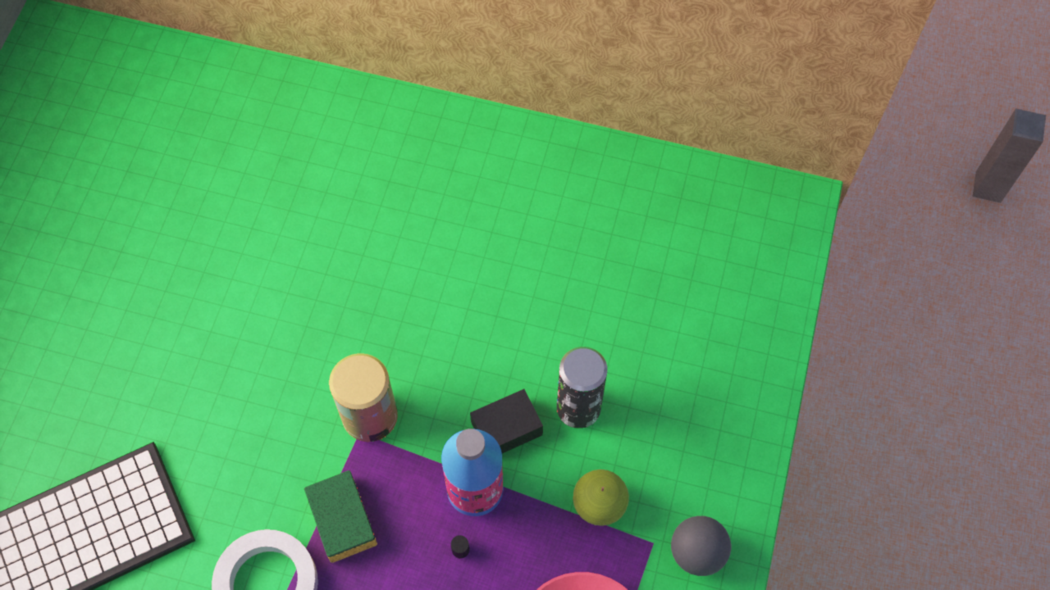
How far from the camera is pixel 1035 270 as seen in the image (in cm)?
258.8

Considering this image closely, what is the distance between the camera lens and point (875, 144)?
2708 millimetres

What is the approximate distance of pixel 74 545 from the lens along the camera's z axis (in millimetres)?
1478

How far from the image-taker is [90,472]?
4.967 feet

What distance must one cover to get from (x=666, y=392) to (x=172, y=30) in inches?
32.99

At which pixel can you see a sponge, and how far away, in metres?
[340,516], 1.474 metres

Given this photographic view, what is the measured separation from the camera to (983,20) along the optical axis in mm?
2840

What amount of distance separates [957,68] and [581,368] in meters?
1.69

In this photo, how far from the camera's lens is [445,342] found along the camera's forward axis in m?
1.60

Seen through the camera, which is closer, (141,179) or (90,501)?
(90,501)

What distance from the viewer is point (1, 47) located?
177.6cm

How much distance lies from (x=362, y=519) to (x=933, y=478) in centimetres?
132.6

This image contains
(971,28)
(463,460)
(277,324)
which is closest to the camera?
(463,460)

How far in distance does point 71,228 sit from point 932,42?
191.0 centimetres

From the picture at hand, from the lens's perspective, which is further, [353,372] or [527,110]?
[527,110]

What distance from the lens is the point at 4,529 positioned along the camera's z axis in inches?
58.36

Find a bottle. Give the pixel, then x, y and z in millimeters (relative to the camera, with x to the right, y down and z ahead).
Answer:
(473,472), at (-54, 188, 1388)

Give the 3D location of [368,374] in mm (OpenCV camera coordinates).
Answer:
(-173, 88, 1450)

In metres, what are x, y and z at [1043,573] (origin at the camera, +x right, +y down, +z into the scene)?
(0.925, 0.497, 2.336)
